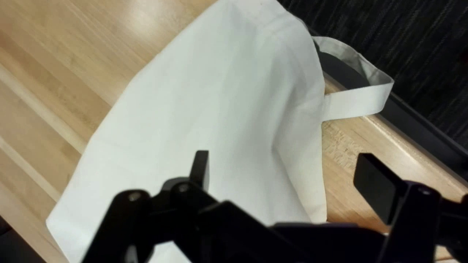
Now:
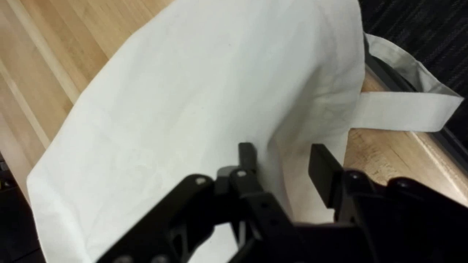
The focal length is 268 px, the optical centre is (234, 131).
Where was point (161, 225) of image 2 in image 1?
on the gripper
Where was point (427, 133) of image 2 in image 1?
[374, 114]
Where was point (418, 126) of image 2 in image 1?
[367, 111]
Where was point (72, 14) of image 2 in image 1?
[58, 65]
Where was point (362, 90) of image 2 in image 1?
[325, 94]
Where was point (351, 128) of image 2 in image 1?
[322, 122]
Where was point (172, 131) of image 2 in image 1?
[180, 151]
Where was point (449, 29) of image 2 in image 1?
[379, 8]
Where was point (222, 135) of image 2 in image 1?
[226, 146]
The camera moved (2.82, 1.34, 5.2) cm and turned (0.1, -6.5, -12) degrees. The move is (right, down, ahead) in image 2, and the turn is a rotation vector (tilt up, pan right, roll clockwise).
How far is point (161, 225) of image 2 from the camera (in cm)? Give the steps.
In image 1: it moves with the camera, so can't triangulate
Estimated depth ≈ 8.9 cm
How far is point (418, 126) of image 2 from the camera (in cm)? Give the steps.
In image 1: (367, 111)
Lens distortion: small
With the camera's turn undone = (367, 111) rotated by (-0.1, 6.5, 12) degrees = (408, 143)
Parallax in y = 143 - 126 = 17 px
Pixels from centre = 143 - 131 = 12 px
Depth = (focal length · move down - pixels from centre · move ahead) / parallax = (268 · 1.34 - 12 · 5.2) / 17 = (359.12 - 62.4) / 17 = 296.72 / 17 = 17.5 cm
